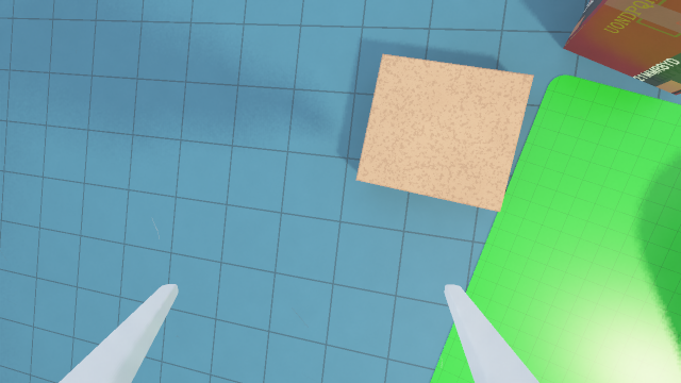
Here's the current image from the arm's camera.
distance between the box at (444,130) and the spot at pixel (591,264) (cm) = 12.1
closer: the spot at pixel (675,164) or the spot at pixel (166,152) = spot at pixel (675,164)
larger camera distance the box at (444,130) or the spot at pixel (200,297) = spot at pixel (200,297)
sensor-to-spot at pixel (459,90) distance (cm) = 22.3
the spot at pixel (33,204) distance to camera (cm) = 34.5
the spot at pixel (591,264)/the spot at pixel (111,117) closer to camera = spot at pixel (591,264)
